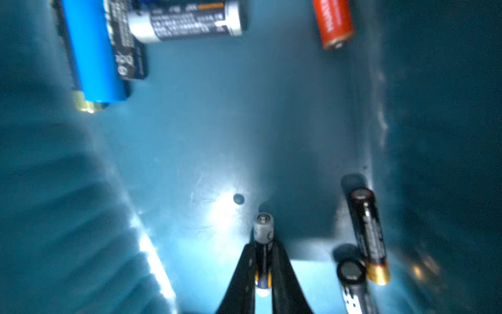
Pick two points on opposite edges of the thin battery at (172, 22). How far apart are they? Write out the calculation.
Actual size ≈ 4.2 cm
Opposite edges: (129, 26), (240, 17)
Size in pixels = sqrt((240 - 129)^2 + (26 - 17)^2) = 111 px
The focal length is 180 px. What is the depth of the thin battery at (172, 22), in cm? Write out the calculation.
Depth = focal length * actual size / size in pixels = 180 * 4.2 / 111 = 6.8 cm
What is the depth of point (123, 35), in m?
0.07
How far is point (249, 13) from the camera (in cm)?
6.6
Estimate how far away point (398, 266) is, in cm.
8.6
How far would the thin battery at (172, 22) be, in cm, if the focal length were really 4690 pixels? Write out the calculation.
Depth = focal length * actual size / size in pixels = 4690 * 4.2 / 111 = 177.5 cm
